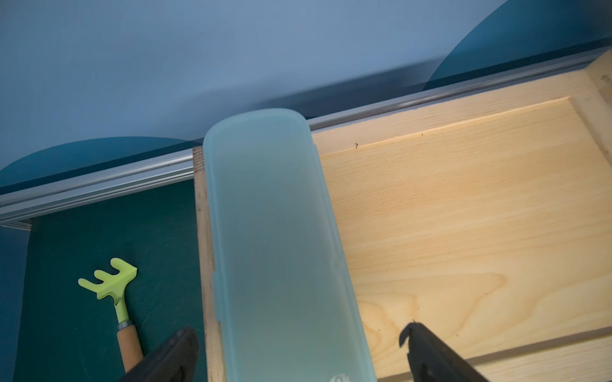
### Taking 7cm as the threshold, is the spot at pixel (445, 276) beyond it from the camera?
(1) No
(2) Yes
(2) Yes

